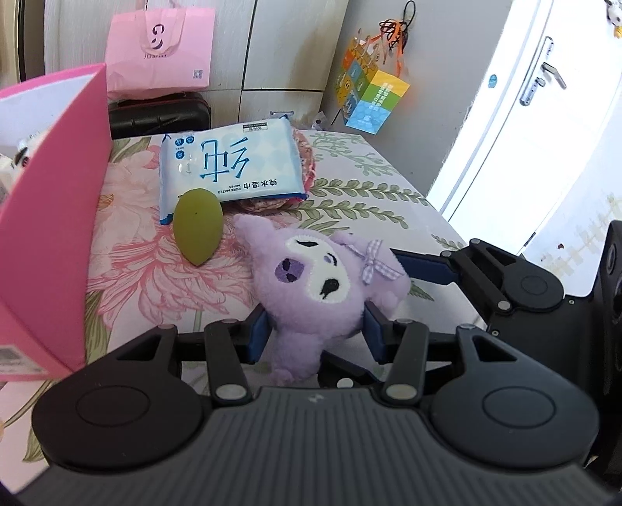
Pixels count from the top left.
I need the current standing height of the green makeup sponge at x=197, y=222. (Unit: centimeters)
About 4 centimeters.
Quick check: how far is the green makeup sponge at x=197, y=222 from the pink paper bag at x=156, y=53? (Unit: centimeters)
About 71 centimeters.
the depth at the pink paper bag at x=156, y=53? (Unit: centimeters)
About 58 centimeters.
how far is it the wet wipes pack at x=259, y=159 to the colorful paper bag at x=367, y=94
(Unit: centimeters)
About 58 centimeters.
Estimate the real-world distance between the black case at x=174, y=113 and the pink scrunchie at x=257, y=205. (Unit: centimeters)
About 62 centimeters.
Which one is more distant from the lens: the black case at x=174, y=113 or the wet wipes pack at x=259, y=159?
The black case.
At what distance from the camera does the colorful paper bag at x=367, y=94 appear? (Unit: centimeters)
About 68 centimeters.
